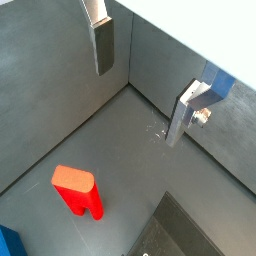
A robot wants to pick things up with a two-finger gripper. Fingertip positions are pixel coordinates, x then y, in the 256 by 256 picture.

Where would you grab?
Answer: [[73, 221], [81, 163]]

